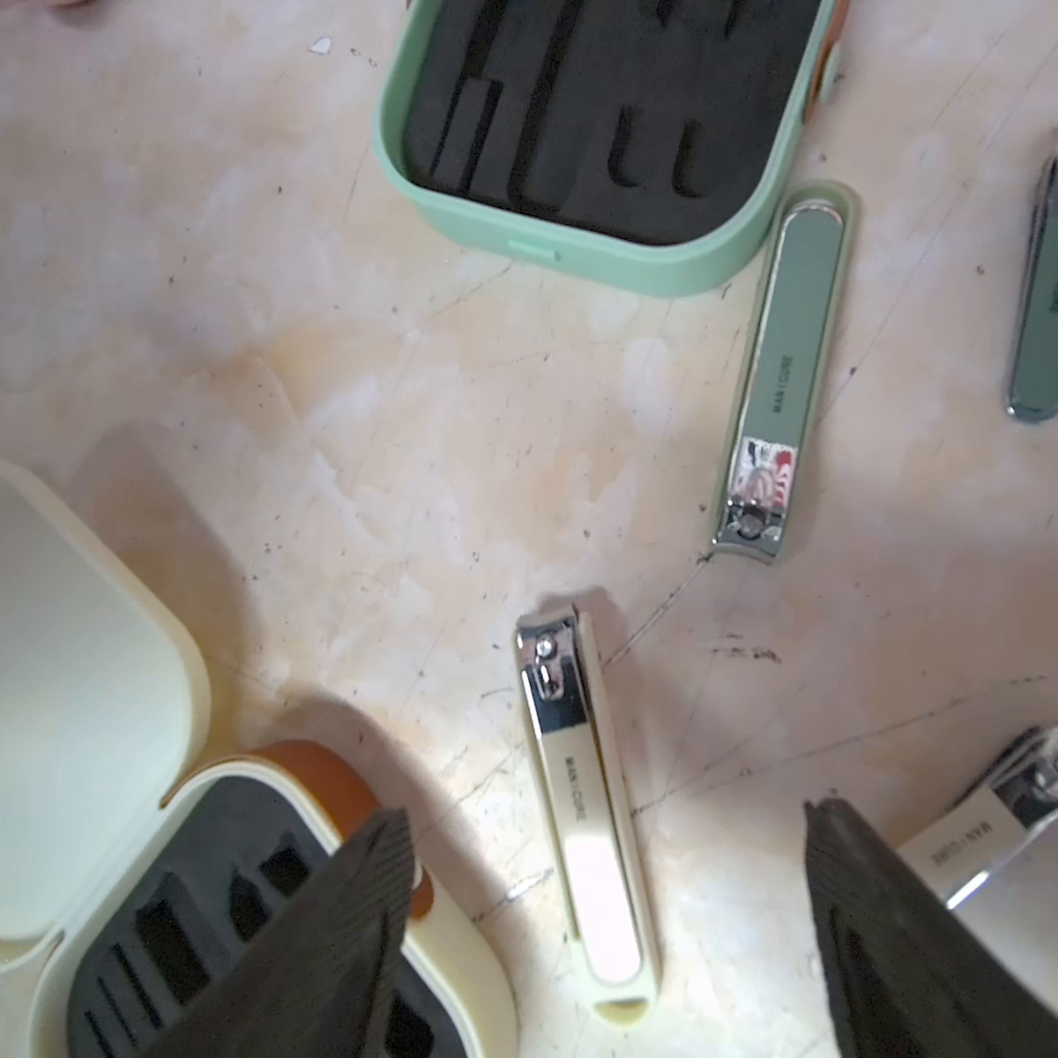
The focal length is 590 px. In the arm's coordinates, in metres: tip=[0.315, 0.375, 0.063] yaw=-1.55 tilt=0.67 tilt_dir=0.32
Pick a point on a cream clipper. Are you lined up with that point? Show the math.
Cream clipper: pixel (588, 825)
Going straight down, the gripper lands at: (643, 787)
Gap right in the picture ≈ -0.012 m
Gap up in the picture ≈ -0.008 m
Picture right, in the arm's axes = (cos(yaw), sin(yaw)) = (cos(-1.55), sin(-1.55)) = (0.021, -1.000)
Picture up, in the arm's axes = (-sin(yaw), cos(yaw)) = (1.000, 0.021)
Move = gap right * picture right + gap up * picture up = -0.012 * (0.021, -1.000) + (-0.008) * (1.000, 0.021) = (-0.008, 0.012) m
Goal = tip + move = (0.315, 0.375) + (-0.008, 0.012) = (0.307, 0.387) m
Length of the move = sqrt((-0.008)^2 + 0.012^2) = 0.014 m
Lined up (within 0.02 m)? 0.014 < 0.02, so yes
